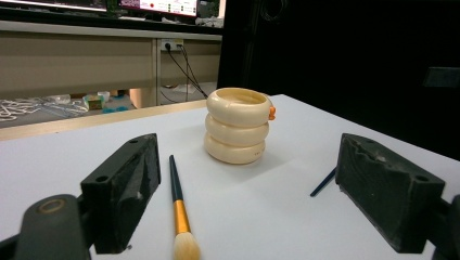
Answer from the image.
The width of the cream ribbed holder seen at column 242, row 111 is 4 inches.
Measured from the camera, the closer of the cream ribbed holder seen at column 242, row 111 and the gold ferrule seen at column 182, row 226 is the gold ferrule.
